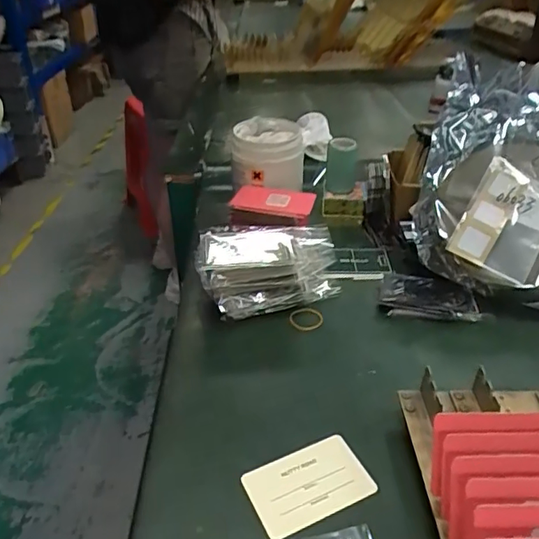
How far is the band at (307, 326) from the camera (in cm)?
52.4
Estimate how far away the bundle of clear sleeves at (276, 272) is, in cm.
54.8
